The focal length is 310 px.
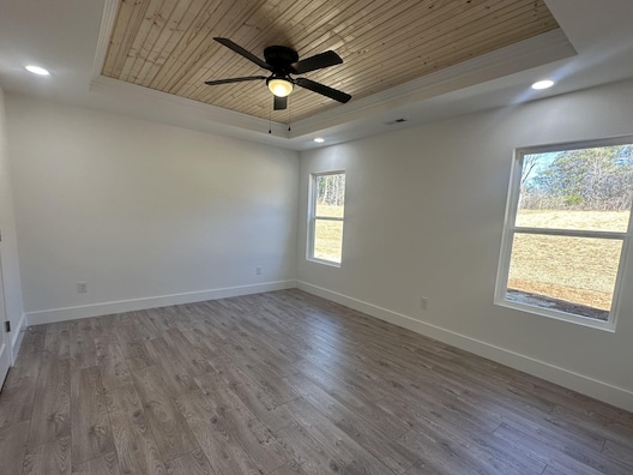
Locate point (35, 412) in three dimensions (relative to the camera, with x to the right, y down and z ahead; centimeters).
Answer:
(-189, 118, 208)

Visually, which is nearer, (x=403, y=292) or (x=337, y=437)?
(x=337, y=437)

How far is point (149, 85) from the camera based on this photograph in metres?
3.49

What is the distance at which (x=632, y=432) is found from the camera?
200cm

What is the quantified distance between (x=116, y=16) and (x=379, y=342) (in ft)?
11.7

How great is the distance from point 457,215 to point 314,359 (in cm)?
214

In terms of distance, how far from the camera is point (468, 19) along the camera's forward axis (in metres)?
2.12

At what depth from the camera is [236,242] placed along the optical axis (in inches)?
198

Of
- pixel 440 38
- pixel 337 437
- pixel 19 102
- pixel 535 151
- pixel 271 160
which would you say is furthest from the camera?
pixel 271 160

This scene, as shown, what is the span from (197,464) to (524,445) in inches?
79.3

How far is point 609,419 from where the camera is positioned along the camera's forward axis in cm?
214

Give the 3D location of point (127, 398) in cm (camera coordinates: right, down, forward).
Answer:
(-138, 119, 226)

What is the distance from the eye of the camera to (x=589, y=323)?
2.47 m

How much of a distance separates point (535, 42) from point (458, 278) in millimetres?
2122

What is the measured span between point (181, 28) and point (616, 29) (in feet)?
9.06

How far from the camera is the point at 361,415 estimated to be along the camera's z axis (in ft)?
6.98

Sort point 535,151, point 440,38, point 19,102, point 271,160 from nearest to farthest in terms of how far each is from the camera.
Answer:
point 440,38 < point 535,151 < point 19,102 < point 271,160

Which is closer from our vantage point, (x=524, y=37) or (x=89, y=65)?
(x=524, y=37)

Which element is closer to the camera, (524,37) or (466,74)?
(524,37)

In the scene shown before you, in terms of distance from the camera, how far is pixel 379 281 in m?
4.20

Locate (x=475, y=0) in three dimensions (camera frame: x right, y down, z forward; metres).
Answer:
(0.96, -1.41, 1.94)

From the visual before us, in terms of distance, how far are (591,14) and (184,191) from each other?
434 cm

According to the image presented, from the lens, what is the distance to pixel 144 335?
11.1ft
